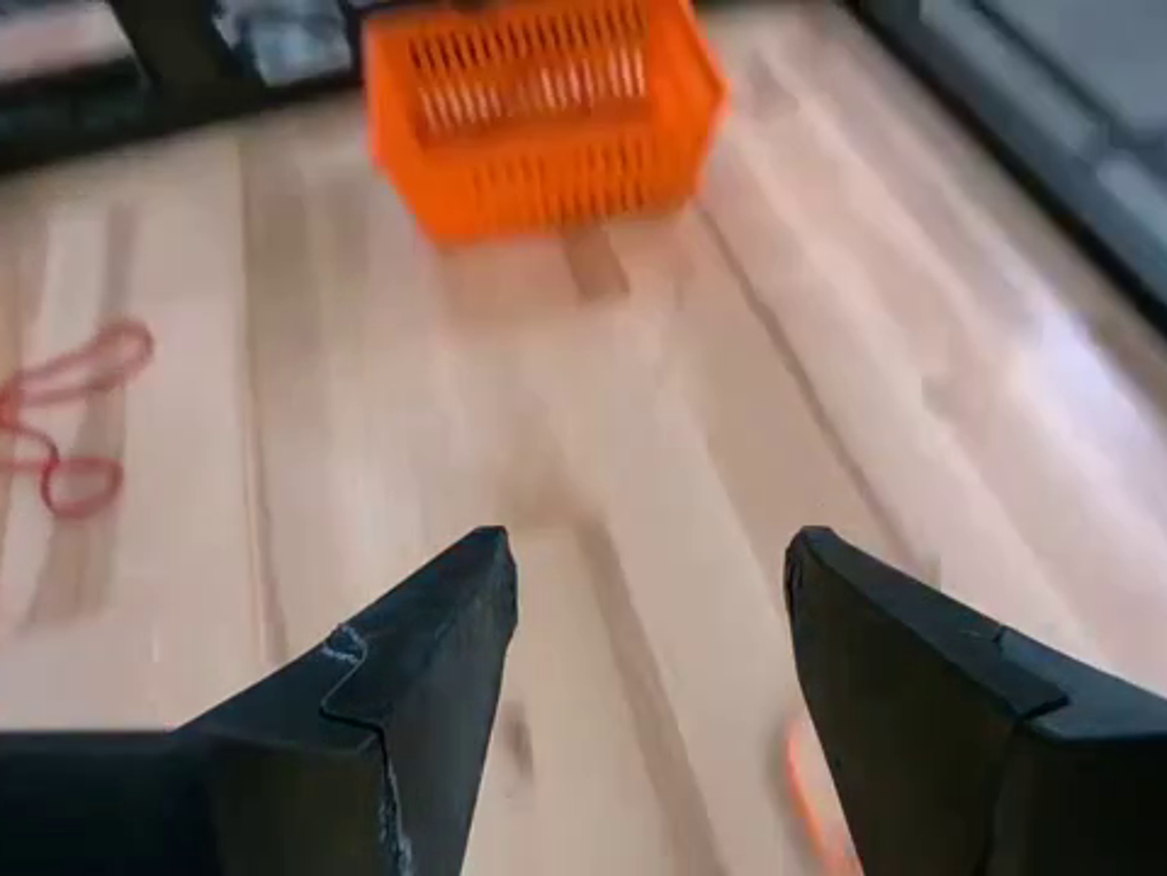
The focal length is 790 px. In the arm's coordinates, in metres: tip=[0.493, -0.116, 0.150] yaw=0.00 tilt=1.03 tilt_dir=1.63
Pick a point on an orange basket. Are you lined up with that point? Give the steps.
Orange basket: pixel (540, 110)
Where the gripper would land if it went straight down: (670, 818)
Gap right in the image: about -0.048 m
Gap up in the image: about 0.337 m
Image right, in the arm's axes = (cos(yaw), sin(yaw)) = (cos(0.00), sin(0.00)) = (1.000, 0.000)
Image up, in the arm's axes = (-sin(yaw), cos(yaw)) = (0.000, 1.000)
Move = gap right * image right + gap up * image up = -0.048 * (1.000, 0.000) + 0.337 * (0.000, 1.000) = (-0.048, 0.337) m
Goal = tip + move = (0.493, -0.116) + (-0.048, 0.337) = (0.445, 0.221) m
Length of the move = sqrt((-0.048)^2 + 0.337^2) = 0.340 m
Lined up (within 0.02 m)? 0.340 >= 0.02, so no
